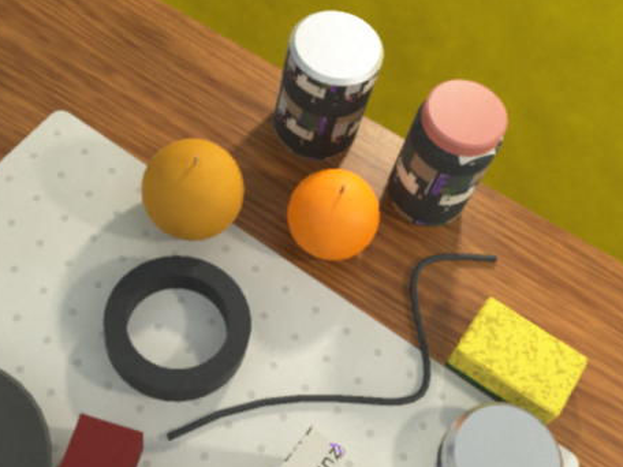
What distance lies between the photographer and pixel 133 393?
2.199 ft

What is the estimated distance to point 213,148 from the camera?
70.6 cm

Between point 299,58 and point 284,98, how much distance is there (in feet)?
0.174

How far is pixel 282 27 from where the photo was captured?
1.211 m

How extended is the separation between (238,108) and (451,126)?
21.1cm

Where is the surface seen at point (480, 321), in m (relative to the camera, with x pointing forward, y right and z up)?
(0.711, 0.128, -0.067)

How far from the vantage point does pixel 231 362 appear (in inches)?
26.36

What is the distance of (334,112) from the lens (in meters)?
0.737

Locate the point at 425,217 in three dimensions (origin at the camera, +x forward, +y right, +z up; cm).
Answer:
(76.6, 9.3, 1.3)

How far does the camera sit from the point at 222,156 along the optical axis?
70.3cm

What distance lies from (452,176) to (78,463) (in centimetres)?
34.4

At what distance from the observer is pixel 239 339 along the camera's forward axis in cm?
68.0

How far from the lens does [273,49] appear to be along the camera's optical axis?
125.2cm

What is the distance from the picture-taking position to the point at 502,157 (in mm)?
1178

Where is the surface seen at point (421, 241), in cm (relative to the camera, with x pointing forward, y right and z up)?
(77.7, 9.1, -0.6)
